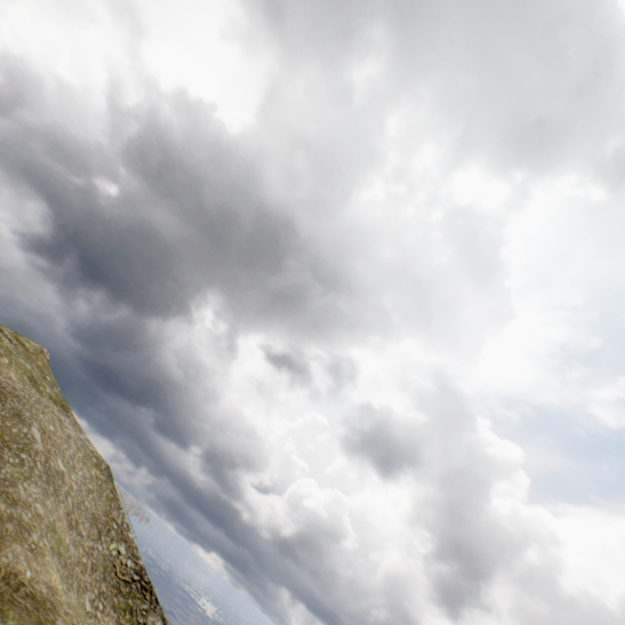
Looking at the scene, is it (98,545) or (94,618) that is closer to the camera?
(94,618)

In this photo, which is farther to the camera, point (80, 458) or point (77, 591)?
point (80, 458)

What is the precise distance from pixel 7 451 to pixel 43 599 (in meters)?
12.4

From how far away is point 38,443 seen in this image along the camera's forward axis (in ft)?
92.4

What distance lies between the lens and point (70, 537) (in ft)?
91.1

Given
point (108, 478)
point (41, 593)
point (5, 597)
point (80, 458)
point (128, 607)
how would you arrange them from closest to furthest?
point (5, 597)
point (41, 593)
point (128, 607)
point (80, 458)
point (108, 478)

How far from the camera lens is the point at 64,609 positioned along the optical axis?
58.7ft

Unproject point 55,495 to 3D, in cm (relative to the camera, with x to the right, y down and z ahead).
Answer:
(-2255, 1605, 2739)

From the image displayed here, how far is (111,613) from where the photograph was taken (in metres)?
29.0

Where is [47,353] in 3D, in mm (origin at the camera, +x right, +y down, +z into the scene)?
(-50827, 7769, 59906)

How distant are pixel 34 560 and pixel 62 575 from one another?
5800 mm

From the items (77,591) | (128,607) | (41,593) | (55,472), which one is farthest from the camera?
(128,607)

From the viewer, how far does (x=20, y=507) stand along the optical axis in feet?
70.6

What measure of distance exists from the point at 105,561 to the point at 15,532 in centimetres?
1779

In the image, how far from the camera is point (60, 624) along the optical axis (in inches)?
653

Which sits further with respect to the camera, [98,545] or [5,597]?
[98,545]

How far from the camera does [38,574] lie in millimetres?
18594

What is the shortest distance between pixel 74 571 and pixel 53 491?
675cm

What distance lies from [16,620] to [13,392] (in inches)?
865

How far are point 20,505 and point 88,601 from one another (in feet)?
42.0

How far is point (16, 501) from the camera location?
21.5m

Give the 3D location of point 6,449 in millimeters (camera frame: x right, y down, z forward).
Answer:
(-23696, 10620, 24188)

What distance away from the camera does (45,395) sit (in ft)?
151
